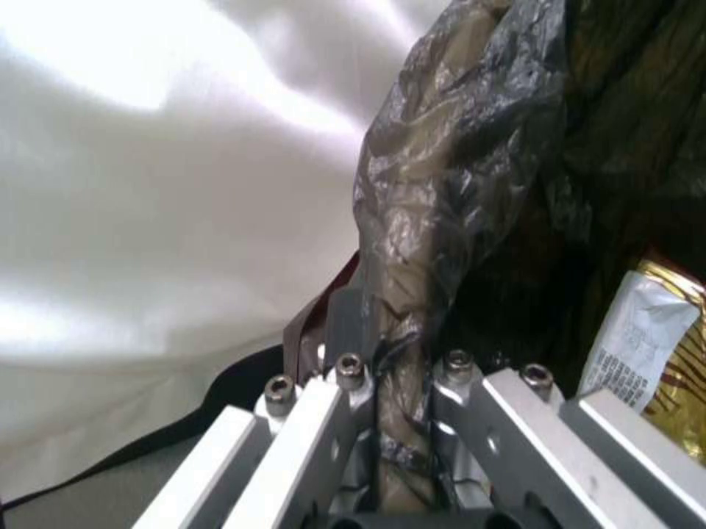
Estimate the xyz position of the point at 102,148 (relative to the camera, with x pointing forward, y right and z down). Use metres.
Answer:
(0.158, -0.112, -0.040)

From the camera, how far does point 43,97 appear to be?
5.80 inches

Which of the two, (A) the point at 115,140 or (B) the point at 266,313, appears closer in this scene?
(A) the point at 115,140

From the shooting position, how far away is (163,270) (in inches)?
7.55

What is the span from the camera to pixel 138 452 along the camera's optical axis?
335 millimetres

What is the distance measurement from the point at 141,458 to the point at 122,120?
28.1 cm

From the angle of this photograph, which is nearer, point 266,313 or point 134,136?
point 134,136

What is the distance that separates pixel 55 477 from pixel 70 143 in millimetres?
196

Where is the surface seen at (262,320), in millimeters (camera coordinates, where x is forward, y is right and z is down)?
(230, -57, 26)

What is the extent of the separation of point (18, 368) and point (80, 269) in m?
0.051

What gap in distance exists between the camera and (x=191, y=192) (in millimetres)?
181

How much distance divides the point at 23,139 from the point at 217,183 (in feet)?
0.253

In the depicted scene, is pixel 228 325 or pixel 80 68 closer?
pixel 80 68

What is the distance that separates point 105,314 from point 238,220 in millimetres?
78

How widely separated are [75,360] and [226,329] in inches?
3.05

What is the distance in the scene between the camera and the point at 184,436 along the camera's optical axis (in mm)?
341

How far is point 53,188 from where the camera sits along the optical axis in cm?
15.6

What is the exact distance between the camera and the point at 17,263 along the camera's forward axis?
0.163 metres

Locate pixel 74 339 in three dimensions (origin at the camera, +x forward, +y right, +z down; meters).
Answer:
(0.184, -0.144, 0.028)

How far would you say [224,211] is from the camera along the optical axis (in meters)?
0.193

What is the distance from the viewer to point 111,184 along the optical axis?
0.541 feet
